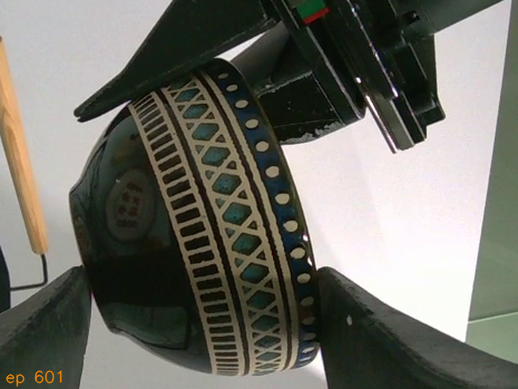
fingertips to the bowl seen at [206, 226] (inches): 1.2
